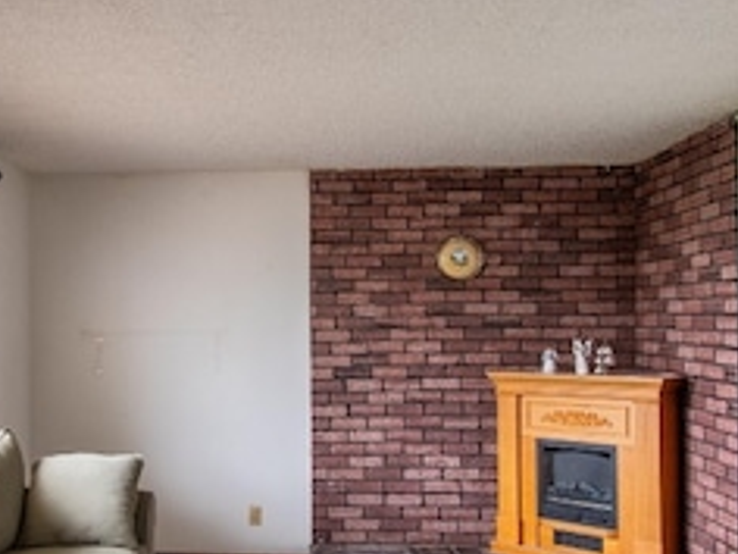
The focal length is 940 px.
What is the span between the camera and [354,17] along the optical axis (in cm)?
297

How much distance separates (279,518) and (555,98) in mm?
2750

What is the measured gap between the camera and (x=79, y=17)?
110 inches

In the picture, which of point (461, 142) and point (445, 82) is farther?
point (461, 142)

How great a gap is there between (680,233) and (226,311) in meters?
2.38

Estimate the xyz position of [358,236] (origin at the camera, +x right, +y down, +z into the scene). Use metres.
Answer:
(-0.10, -0.22, 5.60)

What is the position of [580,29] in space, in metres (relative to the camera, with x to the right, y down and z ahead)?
(0.61, -0.76, 3.25)

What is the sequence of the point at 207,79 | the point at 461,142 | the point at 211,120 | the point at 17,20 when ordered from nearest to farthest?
1. the point at 17,20
2. the point at 207,79
3. the point at 211,120
4. the point at 461,142

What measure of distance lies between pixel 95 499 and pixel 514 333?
281 cm

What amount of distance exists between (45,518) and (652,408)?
293 cm

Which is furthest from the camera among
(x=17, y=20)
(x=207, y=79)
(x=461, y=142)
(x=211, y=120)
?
(x=461, y=142)

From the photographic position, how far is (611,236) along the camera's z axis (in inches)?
227

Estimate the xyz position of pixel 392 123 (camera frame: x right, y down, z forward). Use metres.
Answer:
(0.07, -0.68, 4.47)

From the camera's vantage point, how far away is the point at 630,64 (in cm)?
369

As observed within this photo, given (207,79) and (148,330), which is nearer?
(207,79)

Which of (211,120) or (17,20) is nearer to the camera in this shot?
(17,20)

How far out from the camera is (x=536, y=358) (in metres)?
5.66

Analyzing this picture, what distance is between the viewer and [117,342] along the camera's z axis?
5409 mm

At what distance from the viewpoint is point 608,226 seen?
5.76 m

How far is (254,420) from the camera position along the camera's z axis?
5.45 metres

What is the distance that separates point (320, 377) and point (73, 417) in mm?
1494

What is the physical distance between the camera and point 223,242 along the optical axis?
5508 millimetres

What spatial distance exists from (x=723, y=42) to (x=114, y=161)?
2961 millimetres
